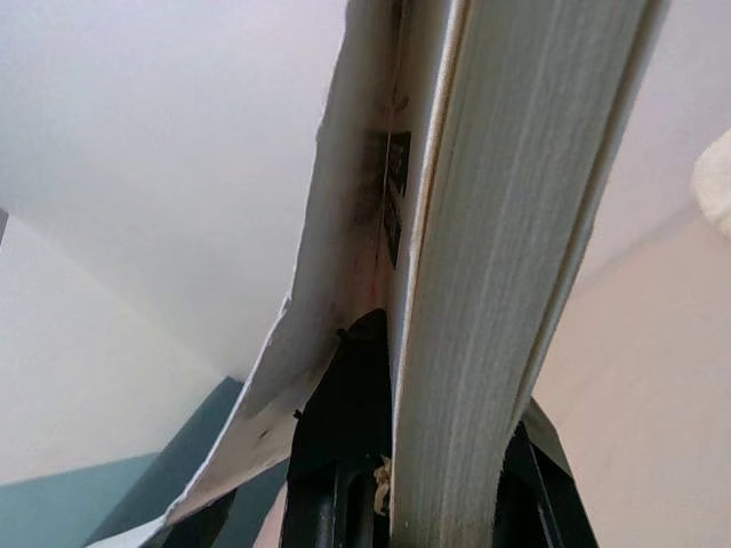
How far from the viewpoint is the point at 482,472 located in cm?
6.1

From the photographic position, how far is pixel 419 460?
0.061 metres

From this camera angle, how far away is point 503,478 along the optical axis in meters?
0.067

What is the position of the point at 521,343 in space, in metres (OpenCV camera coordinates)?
(0.020, 0.010, 0.060)

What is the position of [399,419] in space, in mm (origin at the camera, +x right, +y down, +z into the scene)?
(5, 20, 61)

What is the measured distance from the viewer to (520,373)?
0.198ft

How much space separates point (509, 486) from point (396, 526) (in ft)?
0.058

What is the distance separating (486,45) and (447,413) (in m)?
0.044

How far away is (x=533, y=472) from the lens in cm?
6.7

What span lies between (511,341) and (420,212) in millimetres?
20

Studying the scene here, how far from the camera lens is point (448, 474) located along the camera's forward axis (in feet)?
0.199

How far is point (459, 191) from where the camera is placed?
0.057 meters

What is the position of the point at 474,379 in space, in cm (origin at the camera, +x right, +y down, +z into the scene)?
(1.4, 1.4, 6.0)

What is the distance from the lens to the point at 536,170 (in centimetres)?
5.6

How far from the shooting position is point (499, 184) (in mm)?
56

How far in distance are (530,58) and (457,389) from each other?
40 millimetres
